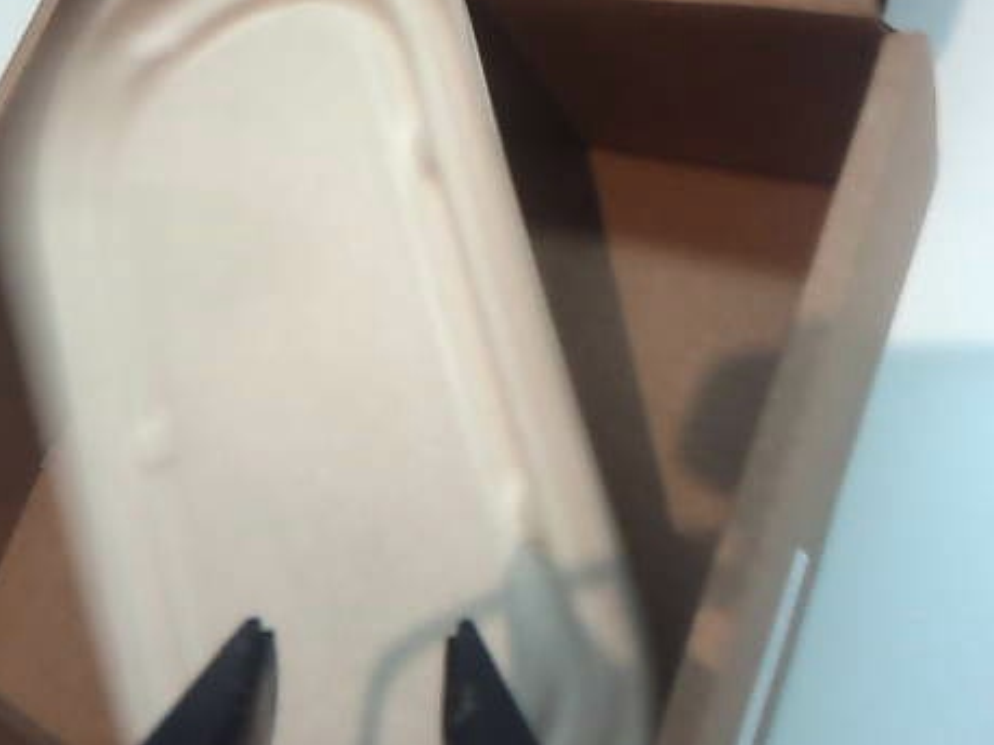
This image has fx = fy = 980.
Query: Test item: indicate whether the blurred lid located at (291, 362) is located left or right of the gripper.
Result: left
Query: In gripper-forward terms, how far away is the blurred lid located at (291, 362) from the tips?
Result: approximately 0.098 m
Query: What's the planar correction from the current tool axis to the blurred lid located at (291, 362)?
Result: left: 0.026 m and down: 0.038 m
